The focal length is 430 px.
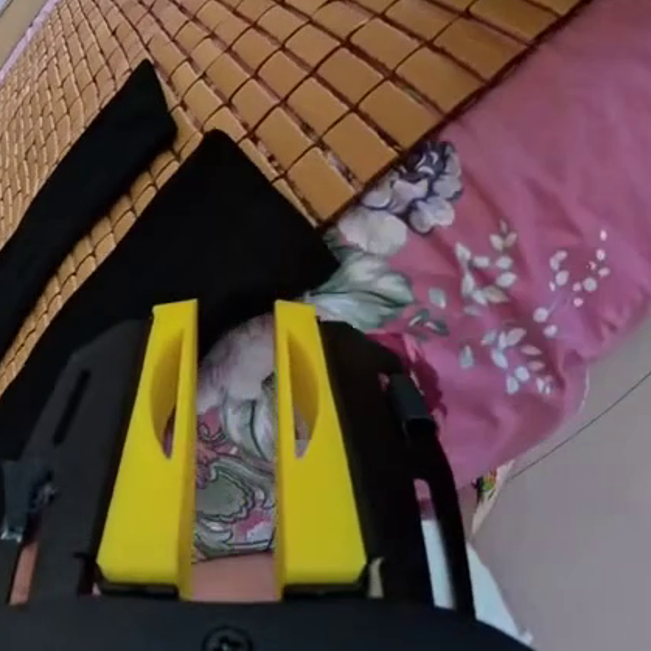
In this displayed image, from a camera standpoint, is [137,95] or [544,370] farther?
[137,95]

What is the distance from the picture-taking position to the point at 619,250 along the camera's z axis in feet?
0.52

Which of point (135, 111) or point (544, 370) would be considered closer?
point (544, 370)

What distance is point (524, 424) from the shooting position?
0.18 metres

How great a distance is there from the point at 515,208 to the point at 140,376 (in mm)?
150

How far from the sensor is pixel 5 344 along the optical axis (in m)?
0.34

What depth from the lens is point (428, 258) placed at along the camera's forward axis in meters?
0.18

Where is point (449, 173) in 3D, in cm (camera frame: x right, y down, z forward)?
(5.5, -6.3, 17.7)

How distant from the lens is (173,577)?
0.06 m

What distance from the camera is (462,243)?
0.17 meters

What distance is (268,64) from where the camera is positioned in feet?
0.78

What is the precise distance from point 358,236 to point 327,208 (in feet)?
0.07

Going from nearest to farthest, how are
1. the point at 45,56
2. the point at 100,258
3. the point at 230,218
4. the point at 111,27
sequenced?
the point at 230,218 < the point at 100,258 < the point at 111,27 < the point at 45,56

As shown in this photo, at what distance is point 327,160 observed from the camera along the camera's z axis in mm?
204

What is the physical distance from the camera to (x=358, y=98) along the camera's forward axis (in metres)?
0.20

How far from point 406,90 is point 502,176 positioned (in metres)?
0.07

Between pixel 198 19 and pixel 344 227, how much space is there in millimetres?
249

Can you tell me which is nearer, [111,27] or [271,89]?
[271,89]

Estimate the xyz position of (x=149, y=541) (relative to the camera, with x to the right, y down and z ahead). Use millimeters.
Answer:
(-26, 34, 59)

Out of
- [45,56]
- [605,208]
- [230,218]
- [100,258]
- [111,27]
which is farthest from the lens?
[45,56]

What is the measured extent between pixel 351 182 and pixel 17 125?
0.58 meters

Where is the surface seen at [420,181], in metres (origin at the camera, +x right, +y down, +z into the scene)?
(0.043, -0.062, 0.183)

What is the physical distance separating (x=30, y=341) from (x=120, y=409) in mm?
325
